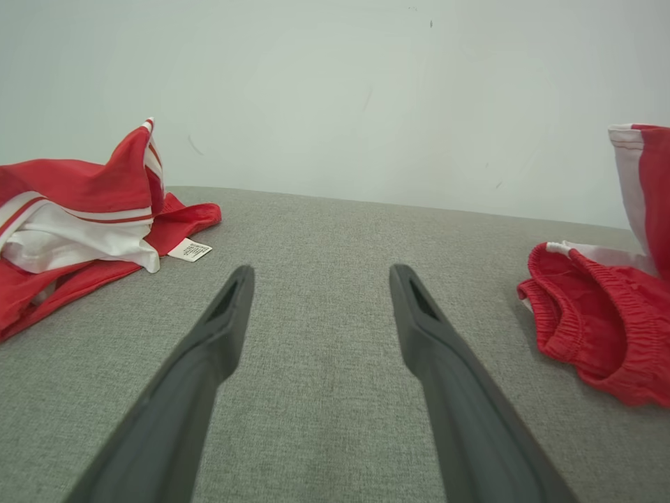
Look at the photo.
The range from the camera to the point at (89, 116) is 558 millimeters.
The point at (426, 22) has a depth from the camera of 499 millimeters.
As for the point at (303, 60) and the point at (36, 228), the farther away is the point at (303, 60).
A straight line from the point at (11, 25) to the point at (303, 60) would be 491 millimeters long.
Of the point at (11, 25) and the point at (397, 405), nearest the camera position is the point at (397, 405).
